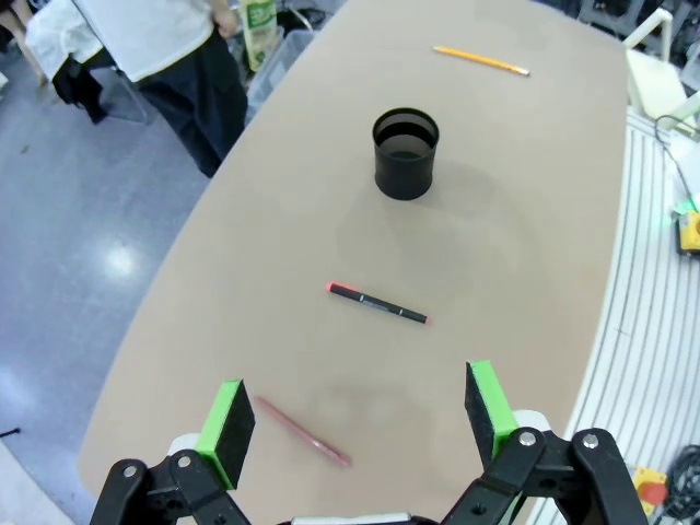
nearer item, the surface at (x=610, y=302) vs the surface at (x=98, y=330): The surface at (x=610, y=302).
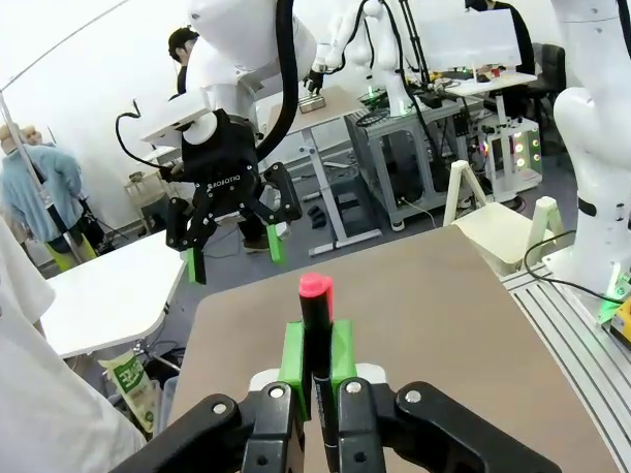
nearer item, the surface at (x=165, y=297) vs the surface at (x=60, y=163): The surface at (x=165, y=297).
